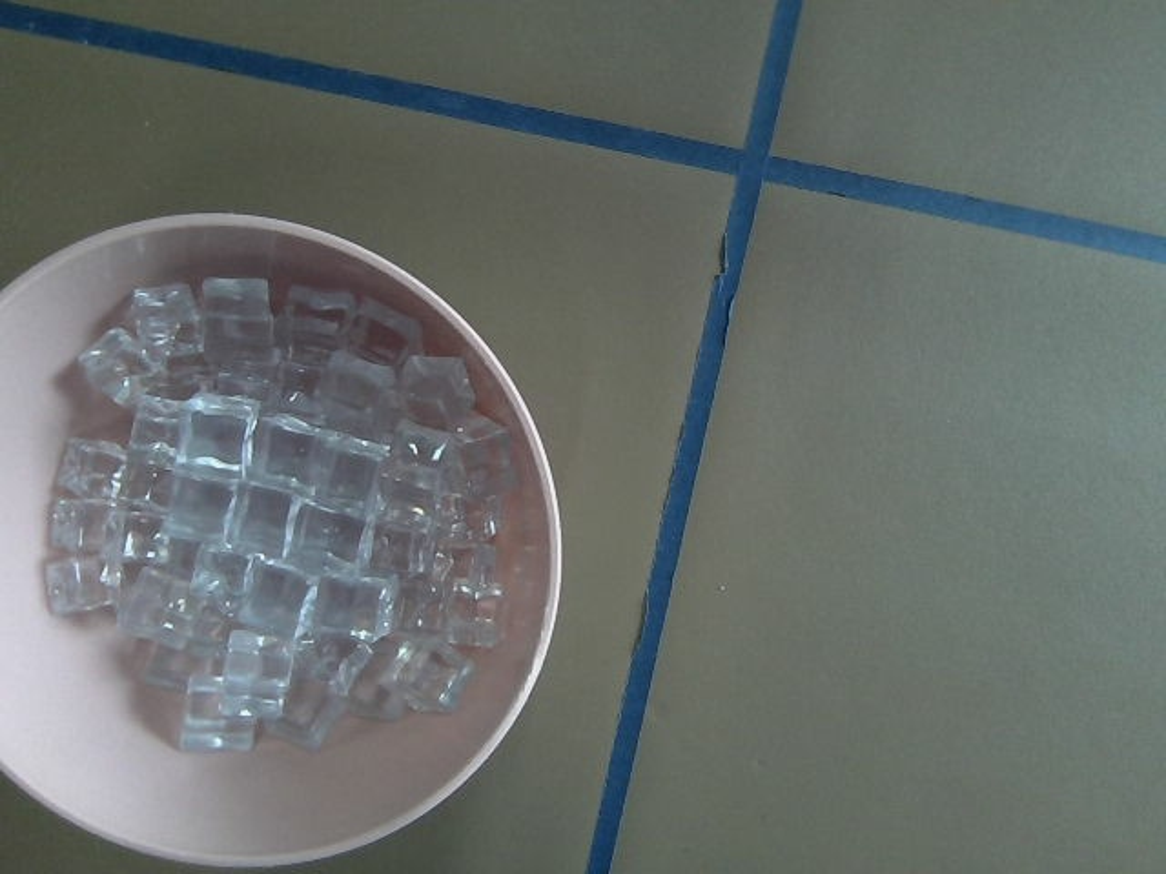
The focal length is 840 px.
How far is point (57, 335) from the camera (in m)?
0.275
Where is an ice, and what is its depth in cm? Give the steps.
Location: (92, 465)
Endpoints: (88, 495), (93, 440)
Apparent size = √((93 − 88)² + (495 − 440)²) = 55 px
Actual size ≈ 2.0 cm
Distance from the camera = focal length × actual size ÷ apparent size = 840 × 2.0 ÷ 55 = 30.5 cm
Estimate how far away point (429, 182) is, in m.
0.336
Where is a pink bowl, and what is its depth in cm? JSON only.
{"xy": [86, 732], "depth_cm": 29.0}
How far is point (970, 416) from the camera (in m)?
0.344
